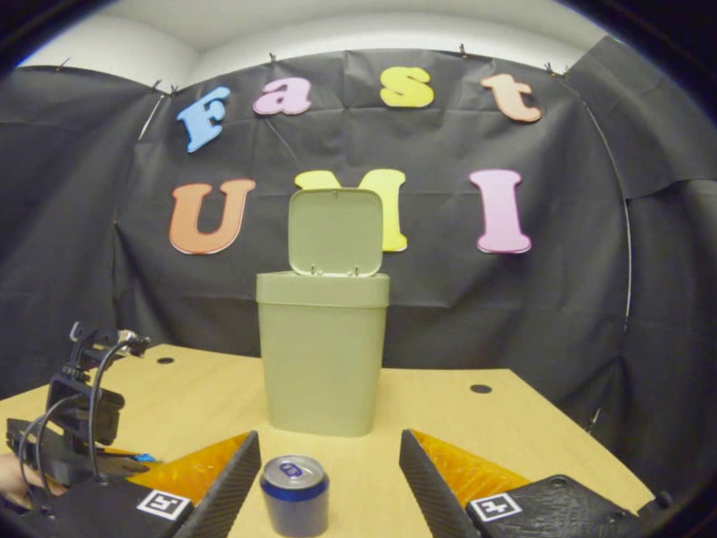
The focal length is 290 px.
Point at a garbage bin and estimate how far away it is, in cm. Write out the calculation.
Location: (321, 354)
Edges: (258, 312), (385, 312)
Span in pixels = 385 − 258 = 127 px
Real span ≈ 18.8 cm
Depth = focal length × real span / span in pixels = 290 × 18.8 / 127 = 42.9 cm
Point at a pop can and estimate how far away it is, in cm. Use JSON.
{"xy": [294, 495], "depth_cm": 20.0}
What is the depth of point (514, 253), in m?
0.707
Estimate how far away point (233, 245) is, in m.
0.885
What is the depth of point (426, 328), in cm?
81.4
